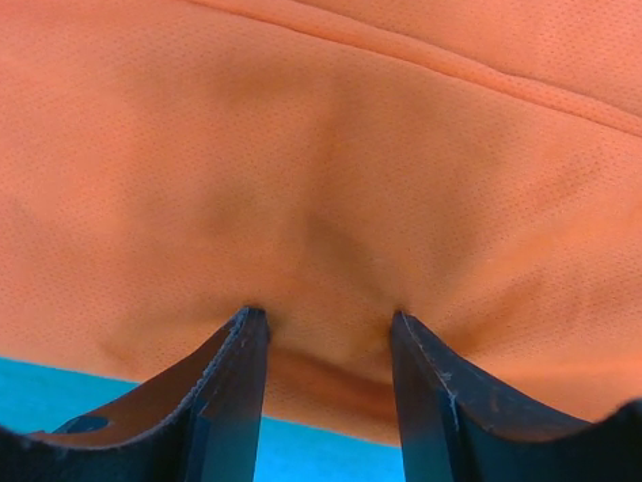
Query: Let me know the depth of the spot at (95, 333). Give it in cm.
Result: 14.9 cm
Query: Which is farther out, the spot at (429, 367) or the spot at (82, 135)?
Result: the spot at (82, 135)
Query: Which one's nearer, the spot at (158, 403) or the spot at (612, 376)?
Result: the spot at (158, 403)
Query: How far is the spot at (354, 287) from where the picture was taken, in cm?
Result: 14.7 cm
